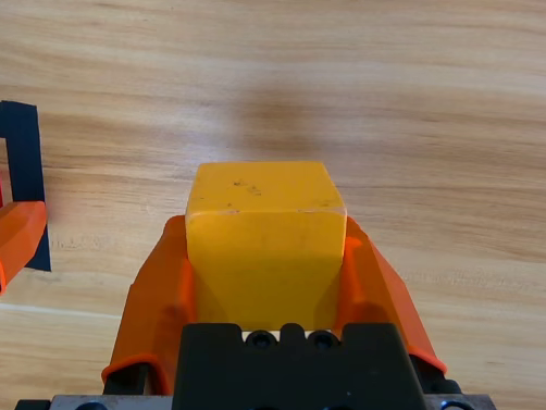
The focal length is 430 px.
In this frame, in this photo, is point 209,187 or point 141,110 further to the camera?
point 141,110

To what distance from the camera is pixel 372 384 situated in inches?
2.84

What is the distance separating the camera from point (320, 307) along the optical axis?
12.6 cm

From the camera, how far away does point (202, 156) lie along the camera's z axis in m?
0.232

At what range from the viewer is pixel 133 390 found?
8.2 cm

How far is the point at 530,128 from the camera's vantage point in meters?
0.229

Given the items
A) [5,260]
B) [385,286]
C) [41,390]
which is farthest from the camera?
[41,390]

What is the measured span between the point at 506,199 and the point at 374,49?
4.36 inches

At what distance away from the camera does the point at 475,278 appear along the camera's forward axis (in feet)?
0.849

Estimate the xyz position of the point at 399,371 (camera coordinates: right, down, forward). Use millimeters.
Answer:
(22, 29, 75)

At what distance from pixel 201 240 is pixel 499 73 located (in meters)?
0.184

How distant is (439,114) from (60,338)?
0.884 ft

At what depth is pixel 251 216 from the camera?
0.369 ft

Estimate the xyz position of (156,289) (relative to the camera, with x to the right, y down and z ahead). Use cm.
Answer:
(-3.0, 2.2, 10.6)

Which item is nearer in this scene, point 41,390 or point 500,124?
point 500,124

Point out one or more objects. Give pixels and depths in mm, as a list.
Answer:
- yellow cube (265, 236): 115 mm

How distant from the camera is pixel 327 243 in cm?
11.7

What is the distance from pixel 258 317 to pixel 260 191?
0.037m
